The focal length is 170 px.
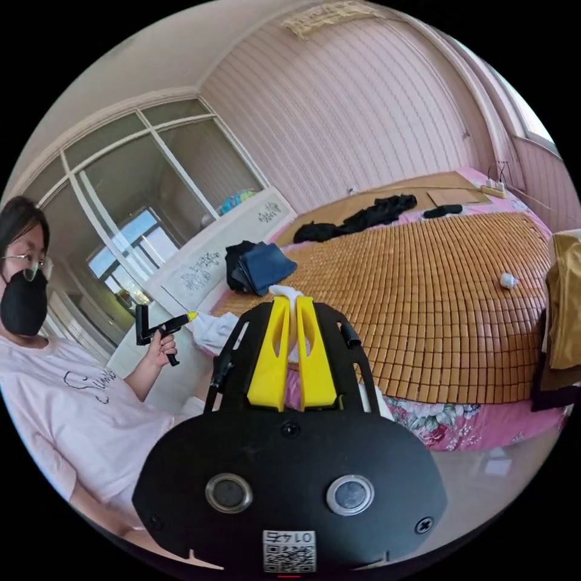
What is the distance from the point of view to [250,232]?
176.9cm

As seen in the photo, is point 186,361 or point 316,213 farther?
point 316,213

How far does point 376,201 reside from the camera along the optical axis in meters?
1.076

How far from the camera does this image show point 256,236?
5.944 ft

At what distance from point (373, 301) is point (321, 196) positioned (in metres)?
1.796

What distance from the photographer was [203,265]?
1.435 metres

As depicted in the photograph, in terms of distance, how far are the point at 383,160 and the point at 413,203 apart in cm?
87.2

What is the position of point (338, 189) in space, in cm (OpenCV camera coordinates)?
(53.8, -123.8, 172.7)

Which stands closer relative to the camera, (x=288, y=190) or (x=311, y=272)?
(x=311, y=272)

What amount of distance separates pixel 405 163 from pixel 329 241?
131.9cm

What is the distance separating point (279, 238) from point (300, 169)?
2.905ft

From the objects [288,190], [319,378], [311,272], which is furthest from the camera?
[288,190]

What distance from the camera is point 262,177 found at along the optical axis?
1894 mm

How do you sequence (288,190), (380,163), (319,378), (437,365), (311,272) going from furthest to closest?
(288,190) → (380,163) → (311,272) → (437,365) → (319,378)

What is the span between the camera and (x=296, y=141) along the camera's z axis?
1.435m

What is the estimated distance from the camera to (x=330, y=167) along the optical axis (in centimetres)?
156.8

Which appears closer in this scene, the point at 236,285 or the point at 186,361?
the point at 236,285

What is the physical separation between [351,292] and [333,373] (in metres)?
0.659

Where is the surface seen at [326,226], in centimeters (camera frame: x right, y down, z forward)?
(27.4, -54.7, 127.4)

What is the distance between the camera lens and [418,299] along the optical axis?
1.557ft

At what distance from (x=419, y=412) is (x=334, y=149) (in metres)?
2.137

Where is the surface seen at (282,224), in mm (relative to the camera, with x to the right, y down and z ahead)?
(-125, -895, 2045)

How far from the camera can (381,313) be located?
527mm
